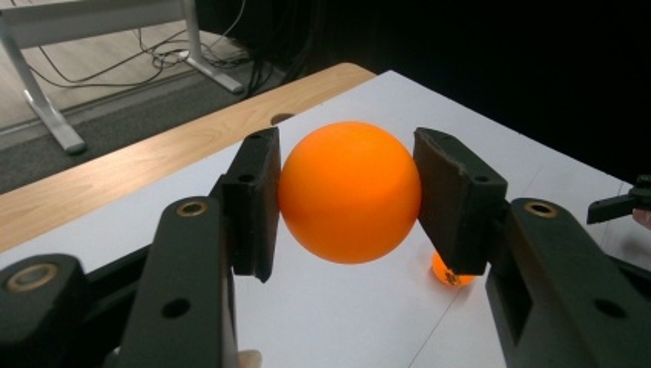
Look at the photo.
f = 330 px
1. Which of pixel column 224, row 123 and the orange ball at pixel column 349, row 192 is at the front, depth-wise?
The orange ball at pixel column 349, row 192 is nearer.
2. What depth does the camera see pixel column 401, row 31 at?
Roughly 135.0cm.
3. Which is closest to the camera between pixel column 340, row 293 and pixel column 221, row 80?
Pixel column 340, row 293, by the look of it.
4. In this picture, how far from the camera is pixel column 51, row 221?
It's about 33.1cm away.
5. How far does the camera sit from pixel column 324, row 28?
153.3cm or so.
